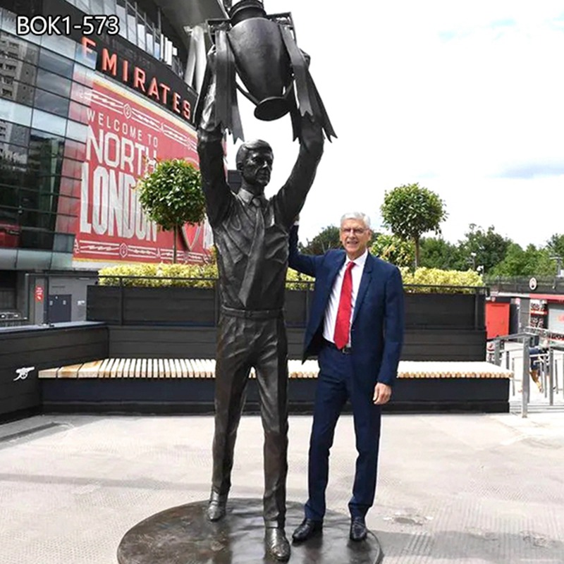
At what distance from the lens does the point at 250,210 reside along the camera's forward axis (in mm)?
3621

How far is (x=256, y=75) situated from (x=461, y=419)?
5.87 meters

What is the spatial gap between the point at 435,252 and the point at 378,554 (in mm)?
75835

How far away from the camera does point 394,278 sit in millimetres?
3619

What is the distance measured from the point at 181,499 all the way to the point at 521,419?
5027 mm

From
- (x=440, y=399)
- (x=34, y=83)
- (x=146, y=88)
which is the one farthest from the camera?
(x=146, y=88)

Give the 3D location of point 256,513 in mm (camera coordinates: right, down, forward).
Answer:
(-161, 1488, 3914)

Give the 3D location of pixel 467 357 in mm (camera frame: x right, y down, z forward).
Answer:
(2771, 1130, 9086)

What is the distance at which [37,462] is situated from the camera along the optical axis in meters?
5.64

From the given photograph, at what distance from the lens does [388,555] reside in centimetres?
374

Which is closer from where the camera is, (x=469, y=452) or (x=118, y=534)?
(x=118, y=534)

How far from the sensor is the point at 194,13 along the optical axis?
107 feet

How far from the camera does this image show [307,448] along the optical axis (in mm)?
6316

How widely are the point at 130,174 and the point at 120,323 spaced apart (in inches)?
755

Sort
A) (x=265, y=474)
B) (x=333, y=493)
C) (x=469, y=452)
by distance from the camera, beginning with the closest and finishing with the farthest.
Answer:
(x=265, y=474) → (x=333, y=493) → (x=469, y=452)

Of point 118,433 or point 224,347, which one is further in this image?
point 118,433

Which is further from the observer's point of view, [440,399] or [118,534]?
[440,399]

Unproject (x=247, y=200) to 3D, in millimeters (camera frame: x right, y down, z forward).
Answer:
(-205, -487, 3646)

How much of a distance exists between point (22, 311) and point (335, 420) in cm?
2148

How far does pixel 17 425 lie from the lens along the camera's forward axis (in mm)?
7000

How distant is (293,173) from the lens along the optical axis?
3609 millimetres

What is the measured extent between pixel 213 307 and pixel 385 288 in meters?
5.43

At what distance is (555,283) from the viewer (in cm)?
3784
